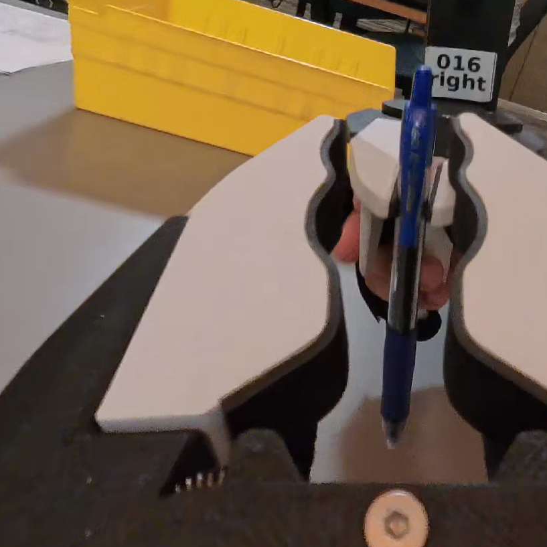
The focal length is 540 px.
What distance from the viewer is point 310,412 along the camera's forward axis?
0.079 m

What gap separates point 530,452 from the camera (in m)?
0.059

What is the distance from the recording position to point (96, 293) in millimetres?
90

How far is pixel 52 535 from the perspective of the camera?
0.218ft

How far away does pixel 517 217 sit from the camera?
0.280 feet

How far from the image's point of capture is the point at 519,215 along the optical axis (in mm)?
86

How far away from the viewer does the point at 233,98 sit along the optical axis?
1.554 ft

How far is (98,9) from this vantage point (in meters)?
0.498

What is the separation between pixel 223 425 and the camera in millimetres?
71
